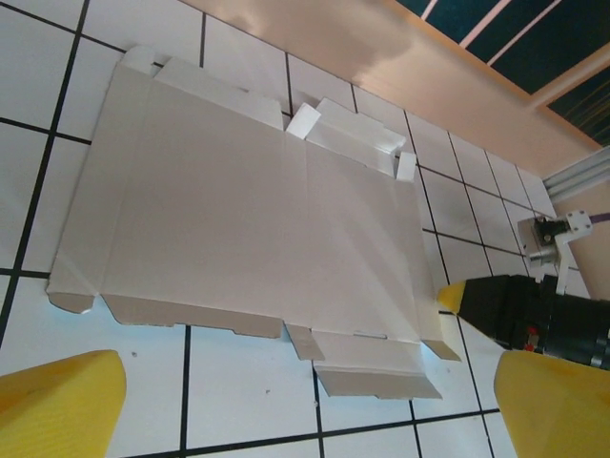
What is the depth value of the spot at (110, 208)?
25.6 cm
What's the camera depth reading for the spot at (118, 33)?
32.0 cm
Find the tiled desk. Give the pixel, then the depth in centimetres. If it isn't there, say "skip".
(237, 400), 25.1 cm
